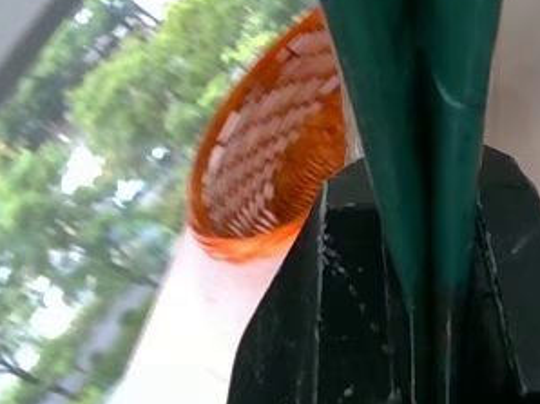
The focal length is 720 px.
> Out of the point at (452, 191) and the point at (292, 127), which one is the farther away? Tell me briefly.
The point at (292, 127), by depth.
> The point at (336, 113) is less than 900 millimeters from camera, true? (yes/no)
yes
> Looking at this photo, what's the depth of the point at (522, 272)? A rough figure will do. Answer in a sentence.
I'd say 63 millimeters.
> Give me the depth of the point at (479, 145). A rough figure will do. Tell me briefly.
Roughly 60 millimeters from the viewpoint.
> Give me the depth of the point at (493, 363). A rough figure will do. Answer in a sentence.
It's 60 millimeters away.
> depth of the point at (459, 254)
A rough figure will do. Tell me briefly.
Roughly 64 millimeters.
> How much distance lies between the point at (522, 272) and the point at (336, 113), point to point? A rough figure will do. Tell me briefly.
Around 566 millimeters, point to point.
